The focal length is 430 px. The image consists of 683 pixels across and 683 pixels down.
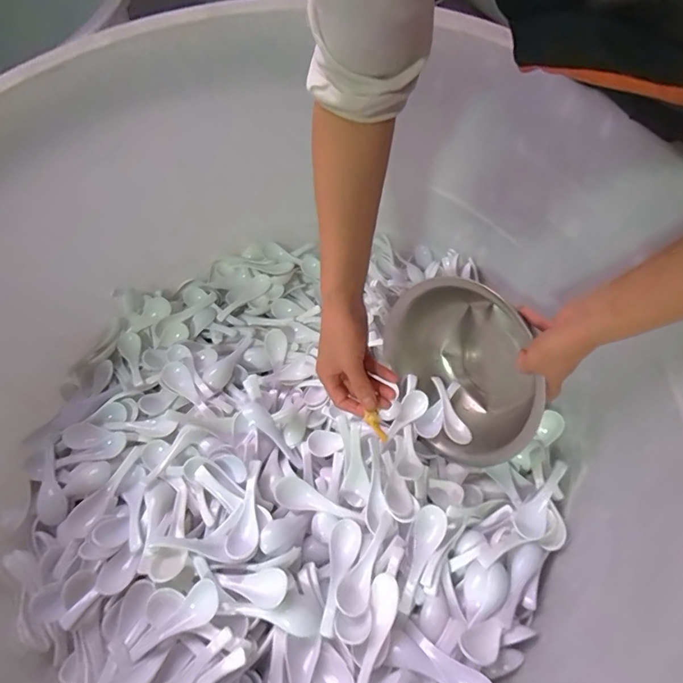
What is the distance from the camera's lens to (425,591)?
0.470m

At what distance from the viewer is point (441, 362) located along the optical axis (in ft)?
2.222

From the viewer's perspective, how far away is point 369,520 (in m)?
0.513

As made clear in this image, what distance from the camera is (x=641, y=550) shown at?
1.277 feet

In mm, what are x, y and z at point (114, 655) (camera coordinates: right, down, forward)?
(-227, 314, 426)

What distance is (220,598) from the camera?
41.9cm

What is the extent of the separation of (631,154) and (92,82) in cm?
61.4

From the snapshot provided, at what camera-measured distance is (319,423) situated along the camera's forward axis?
0.628 metres

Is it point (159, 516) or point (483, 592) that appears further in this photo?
point (159, 516)

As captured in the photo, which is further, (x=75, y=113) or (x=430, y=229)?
(x=430, y=229)

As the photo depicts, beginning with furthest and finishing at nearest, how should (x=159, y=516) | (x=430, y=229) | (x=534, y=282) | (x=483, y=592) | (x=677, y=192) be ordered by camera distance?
(x=430, y=229), (x=534, y=282), (x=159, y=516), (x=483, y=592), (x=677, y=192)

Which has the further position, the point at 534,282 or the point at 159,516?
the point at 534,282

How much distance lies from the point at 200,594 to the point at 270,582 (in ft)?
0.231

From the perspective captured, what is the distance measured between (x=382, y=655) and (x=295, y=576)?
0.114 metres

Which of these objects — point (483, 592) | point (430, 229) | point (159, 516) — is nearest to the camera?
point (483, 592)

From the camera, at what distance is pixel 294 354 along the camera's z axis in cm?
71.5

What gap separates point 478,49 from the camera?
476mm

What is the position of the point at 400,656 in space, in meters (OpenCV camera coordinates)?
(0.059, 0.317, 0.429)

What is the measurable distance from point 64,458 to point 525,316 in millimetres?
624

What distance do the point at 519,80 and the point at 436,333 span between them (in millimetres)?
335

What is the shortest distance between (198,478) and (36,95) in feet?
1.589

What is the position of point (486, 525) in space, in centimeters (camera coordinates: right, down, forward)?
(18.2, 23.1, 53.5)

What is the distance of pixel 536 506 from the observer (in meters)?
0.520
